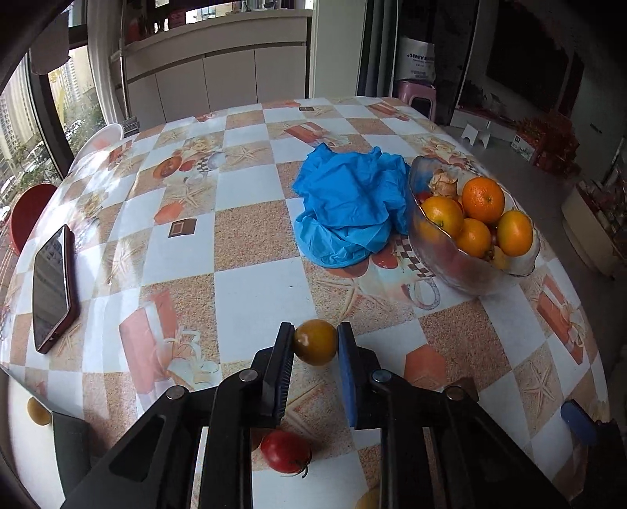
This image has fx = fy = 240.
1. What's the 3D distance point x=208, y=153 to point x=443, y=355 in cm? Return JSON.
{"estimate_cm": 32.6}
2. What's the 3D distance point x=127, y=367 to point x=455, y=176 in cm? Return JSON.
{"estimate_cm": 29.5}
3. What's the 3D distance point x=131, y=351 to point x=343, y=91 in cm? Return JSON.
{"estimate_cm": 148.1}
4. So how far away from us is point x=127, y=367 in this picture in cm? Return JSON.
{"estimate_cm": 11.6}
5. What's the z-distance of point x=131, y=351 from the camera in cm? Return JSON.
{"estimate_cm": 12.3}
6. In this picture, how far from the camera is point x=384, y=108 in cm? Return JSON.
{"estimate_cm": 38.1}
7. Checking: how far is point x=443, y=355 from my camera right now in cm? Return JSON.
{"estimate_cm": 13.5}
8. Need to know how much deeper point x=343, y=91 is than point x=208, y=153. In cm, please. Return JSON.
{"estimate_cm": 84.7}
